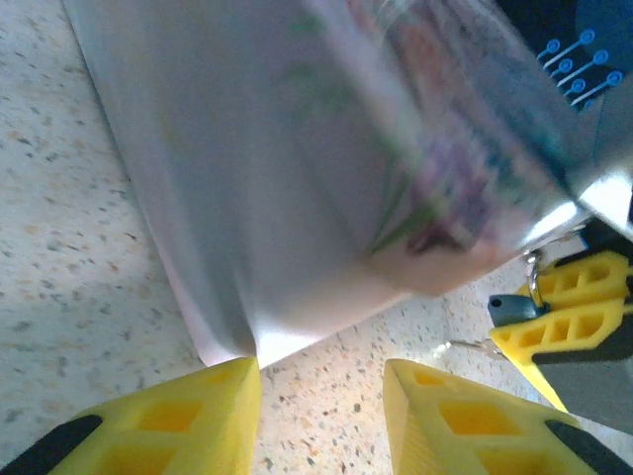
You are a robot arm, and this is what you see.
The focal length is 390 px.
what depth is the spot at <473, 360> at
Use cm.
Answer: The spot at <473, 360> has a depth from the camera of 22.7 centimetres.
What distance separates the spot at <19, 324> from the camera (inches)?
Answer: The estimated depth of the spot at <19, 324> from the camera is 3.8 inches.
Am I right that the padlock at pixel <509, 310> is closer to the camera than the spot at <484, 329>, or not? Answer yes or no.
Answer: yes
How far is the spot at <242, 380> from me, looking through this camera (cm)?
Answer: The spot at <242, 380> appears at a camera distance of 7.7 centimetres.
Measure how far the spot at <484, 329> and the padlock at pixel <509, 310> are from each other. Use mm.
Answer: The estimated distance from the padlock at pixel <509, 310> to the spot at <484, 329> is 92 millimetres.
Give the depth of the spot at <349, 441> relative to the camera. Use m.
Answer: From the lens, the spot at <349, 441> is about 0.146 metres away.
